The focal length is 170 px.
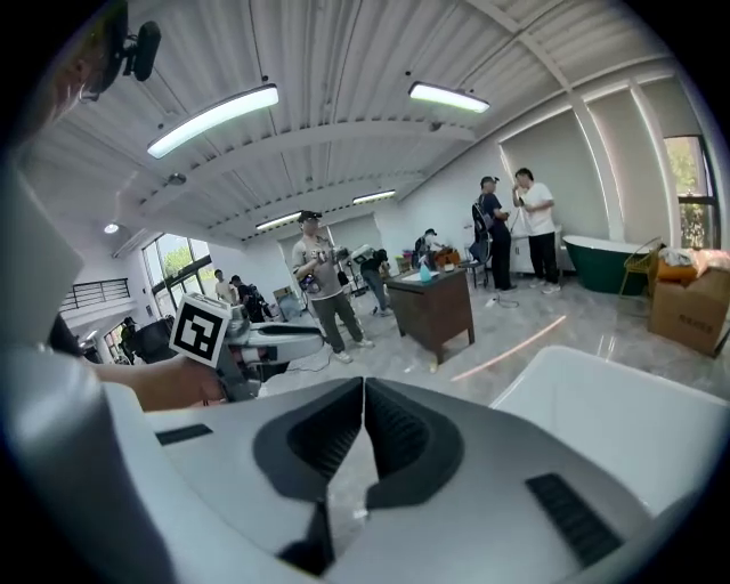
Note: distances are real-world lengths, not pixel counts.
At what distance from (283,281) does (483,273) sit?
5025mm

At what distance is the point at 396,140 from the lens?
240.1 cm

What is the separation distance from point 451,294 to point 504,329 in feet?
2.834

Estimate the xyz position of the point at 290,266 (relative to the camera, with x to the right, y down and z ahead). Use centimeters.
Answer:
(-216.9, -73.3, 454.4)

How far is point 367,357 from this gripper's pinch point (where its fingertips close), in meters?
1.958

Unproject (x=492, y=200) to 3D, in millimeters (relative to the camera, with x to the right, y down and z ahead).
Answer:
(1761, -1311, 1957)

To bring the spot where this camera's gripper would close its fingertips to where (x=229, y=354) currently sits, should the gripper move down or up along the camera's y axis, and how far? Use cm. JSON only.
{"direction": "down", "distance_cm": 2.6}

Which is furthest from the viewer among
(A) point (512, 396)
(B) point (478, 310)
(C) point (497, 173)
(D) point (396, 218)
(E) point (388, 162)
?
(D) point (396, 218)

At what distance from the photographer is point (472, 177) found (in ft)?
9.742

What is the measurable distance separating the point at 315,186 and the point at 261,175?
130.5 centimetres

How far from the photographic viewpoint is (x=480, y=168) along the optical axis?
2710 mm

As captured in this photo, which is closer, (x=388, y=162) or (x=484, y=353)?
(x=484, y=353)

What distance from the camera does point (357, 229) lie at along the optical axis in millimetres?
4802

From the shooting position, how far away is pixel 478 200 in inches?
83.91

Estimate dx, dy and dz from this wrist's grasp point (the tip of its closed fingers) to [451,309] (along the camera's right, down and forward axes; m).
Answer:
(0.707, 0.091, 1.255)

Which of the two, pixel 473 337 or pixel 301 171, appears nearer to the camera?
pixel 473 337

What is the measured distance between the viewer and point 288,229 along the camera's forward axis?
436.1cm

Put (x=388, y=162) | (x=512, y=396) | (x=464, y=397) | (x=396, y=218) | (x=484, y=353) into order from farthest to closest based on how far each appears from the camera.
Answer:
1. (x=396, y=218)
2. (x=388, y=162)
3. (x=484, y=353)
4. (x=464, y=397)
5. (x=512, y=396)

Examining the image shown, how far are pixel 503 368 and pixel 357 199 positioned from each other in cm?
420.1

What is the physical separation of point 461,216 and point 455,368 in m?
3.738

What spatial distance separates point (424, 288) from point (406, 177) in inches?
160.03

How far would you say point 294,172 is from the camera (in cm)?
249.2

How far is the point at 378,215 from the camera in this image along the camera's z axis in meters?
4.854

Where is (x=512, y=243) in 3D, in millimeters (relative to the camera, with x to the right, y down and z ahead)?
(2459, -834, 2360)

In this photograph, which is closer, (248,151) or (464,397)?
(464,397)

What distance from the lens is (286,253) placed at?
14.644 ft

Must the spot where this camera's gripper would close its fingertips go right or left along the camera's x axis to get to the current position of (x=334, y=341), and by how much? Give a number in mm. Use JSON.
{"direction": "left", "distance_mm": 387}
